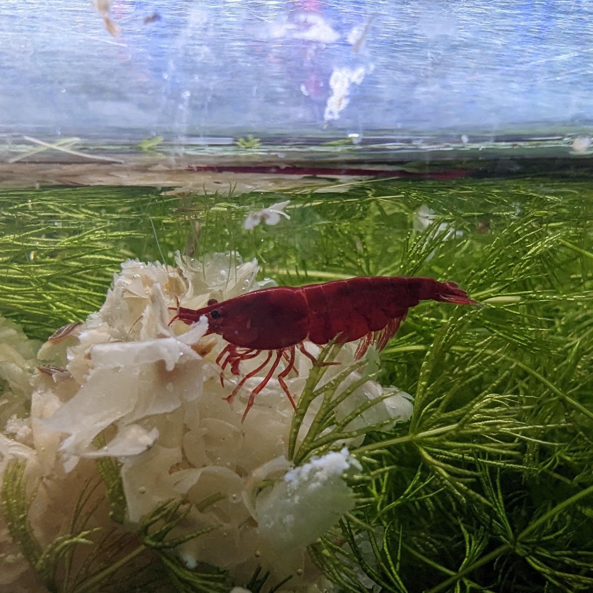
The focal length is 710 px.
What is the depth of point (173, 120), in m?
0.090
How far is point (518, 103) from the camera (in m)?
0.094
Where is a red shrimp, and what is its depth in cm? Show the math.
Position in the image: (313, 319)
Opposite edges: (171, 321), (462, 290)
Span in pixels = √((462 − 171)² + (321 − 290)²) = 293 px
Real span ≈ 2.7 cm
Depth = focal length × real span / span in pixels = 710 × 2.7 / 293 = 6.5 cm
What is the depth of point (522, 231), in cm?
9.0
